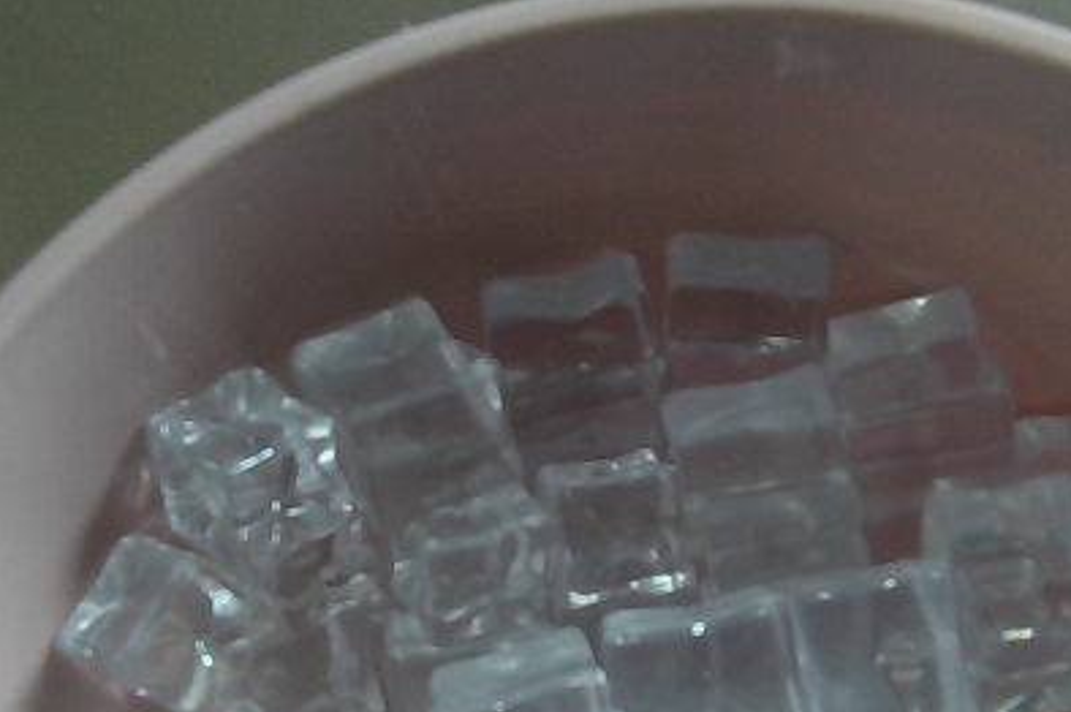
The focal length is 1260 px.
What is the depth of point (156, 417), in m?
0.158
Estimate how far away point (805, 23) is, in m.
0.126
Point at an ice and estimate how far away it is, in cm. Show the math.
Location: (156, 620)
Edges: (124, 689), (191, 555)
Size in the image = sqrt((191 - 124)^2 + (689 - 555)^2) = 150 px
True size: about 2.0 cm
Depth = focal length * true size / size in the image = 1260 * 2.0 / 150 = 16.8 cm
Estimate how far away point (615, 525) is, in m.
0.170
